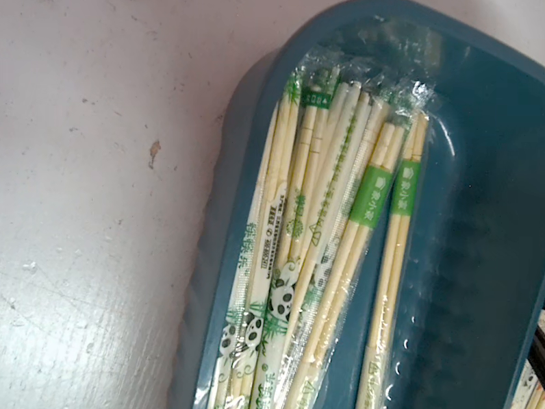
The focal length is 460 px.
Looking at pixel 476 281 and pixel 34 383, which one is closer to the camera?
pixel 34 383

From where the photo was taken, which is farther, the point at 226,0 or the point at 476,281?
the point at 476,281

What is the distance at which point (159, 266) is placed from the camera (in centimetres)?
19.9

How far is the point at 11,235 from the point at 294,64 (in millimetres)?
120

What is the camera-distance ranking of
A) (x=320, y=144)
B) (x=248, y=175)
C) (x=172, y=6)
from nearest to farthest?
(x=248, y=175)
(x=172, y=6)
(x=320, y=144)

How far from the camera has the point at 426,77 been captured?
0.215 meters

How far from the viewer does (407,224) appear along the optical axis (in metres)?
0.248

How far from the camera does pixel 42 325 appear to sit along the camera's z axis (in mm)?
184

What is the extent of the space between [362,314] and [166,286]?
0.372 feet

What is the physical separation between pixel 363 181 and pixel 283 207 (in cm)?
4.5

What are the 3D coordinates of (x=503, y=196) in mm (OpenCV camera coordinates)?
(120, -3, 236)

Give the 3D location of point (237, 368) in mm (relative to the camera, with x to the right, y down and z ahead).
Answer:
(-16, 73, 213)

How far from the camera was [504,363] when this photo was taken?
225mm

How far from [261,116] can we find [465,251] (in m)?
0.168

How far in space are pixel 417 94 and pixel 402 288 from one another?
0.101 metres

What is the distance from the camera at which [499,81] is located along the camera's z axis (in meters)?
0.196

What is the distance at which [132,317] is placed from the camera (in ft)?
0.653

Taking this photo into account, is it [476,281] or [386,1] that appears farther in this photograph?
[476,281]

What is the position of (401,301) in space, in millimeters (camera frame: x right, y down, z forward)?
(75, 53, 261)

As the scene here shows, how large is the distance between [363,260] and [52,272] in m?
0.151

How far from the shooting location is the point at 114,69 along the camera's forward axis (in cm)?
17.6

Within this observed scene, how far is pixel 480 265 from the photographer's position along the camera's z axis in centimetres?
24.4

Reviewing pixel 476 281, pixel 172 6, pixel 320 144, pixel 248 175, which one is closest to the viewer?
pixel 248 175
